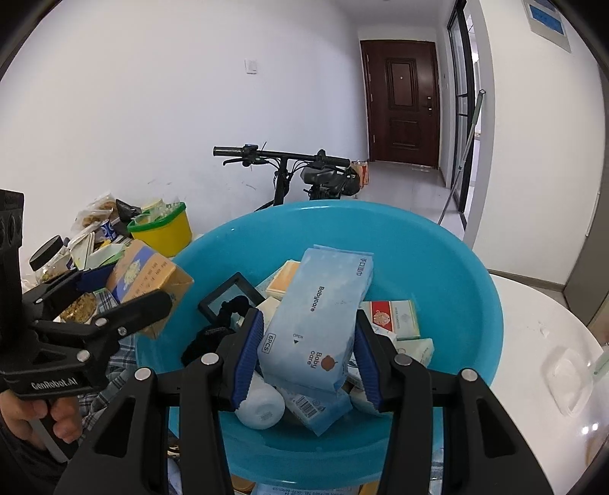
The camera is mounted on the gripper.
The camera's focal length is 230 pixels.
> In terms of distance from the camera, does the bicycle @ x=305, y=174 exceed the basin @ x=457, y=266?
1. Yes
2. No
1. Yes
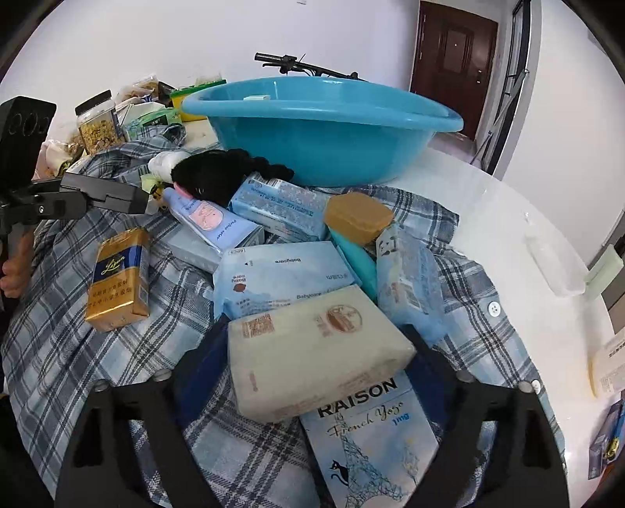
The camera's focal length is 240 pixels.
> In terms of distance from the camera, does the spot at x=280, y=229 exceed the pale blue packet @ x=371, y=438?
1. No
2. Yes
2. Yes
